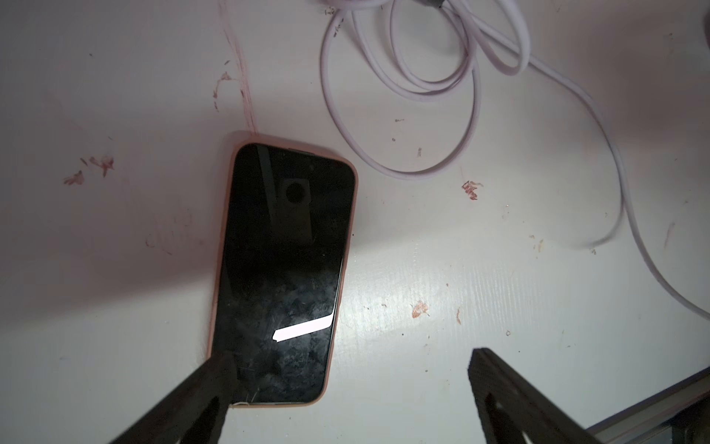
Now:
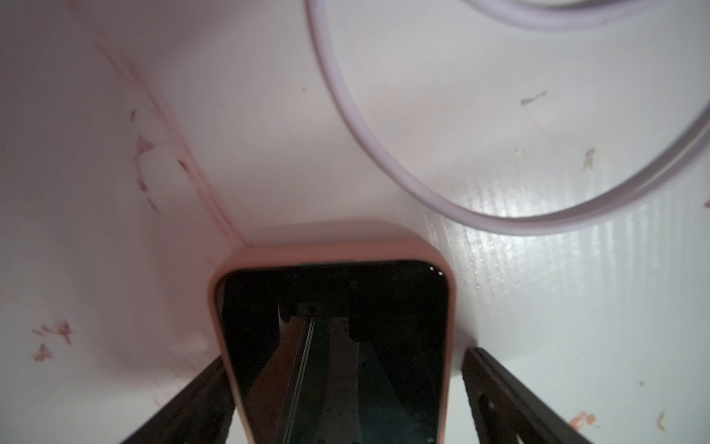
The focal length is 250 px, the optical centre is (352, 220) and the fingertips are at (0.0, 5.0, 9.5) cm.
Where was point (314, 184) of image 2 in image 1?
[302, 123]
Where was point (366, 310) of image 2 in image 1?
[314, 183]
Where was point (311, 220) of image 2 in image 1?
[295, 140]
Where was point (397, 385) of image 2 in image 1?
[324, 234]
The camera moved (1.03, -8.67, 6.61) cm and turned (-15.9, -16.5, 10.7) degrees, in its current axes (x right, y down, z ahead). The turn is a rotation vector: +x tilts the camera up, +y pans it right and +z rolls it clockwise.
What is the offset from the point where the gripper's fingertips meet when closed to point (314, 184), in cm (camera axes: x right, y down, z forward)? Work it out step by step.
Same point in image 1: (302, 123)
Lens distortion: small, but non-square pixels can throw off triangulation
Depth by eye ≈ 7.6 cm
Right of the camera = (x − centre x) × depth / focal length = (314 − 352) × 7.6 / 250 = -1.2 cm
Down from the camera = (y − centre y) × depth / focal length = (184 − 220) × 7.6 / 250 = -1.1 cm
From the fingertips = (right, down, depth) − fingertips = (-1.2, -1.1, 7.6) − (0.0, 5.0, 9.5) = (-1.2, -6.1, -1.9) cm
Between the fingers? no
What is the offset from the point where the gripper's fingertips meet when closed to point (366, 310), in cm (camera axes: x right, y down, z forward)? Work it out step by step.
Same point in image 1: (314, 183)
Lens distortion: small
Without the rotation = (314, 183) rotated by (15.9, 16.5, -10.7) degrees = (373, 109)
Parallax in y = 109 − 310 = -201 px
Pixels from centre = 109 − 220 = -111 px
Depth = (focal length × move down − pixels from centre × move ahead) / parallax = (250 × (-8.67) − (-111) × 6.61) / (-201) = (-2167.5 − (-733.71)) / (-201) = -1433.79 / (-201) = 7.1 cm
Right of the camera ≈ 0.4 cm
Down from the camera ≈ 2.4 cm
From the fingertips = (right, down, depth) − fingertips = (0.4, 2.4, 7.1) − (0.0, 5.0, 9.5) = (0.4, -2.6, -2.4) cm
Between the fingers? no
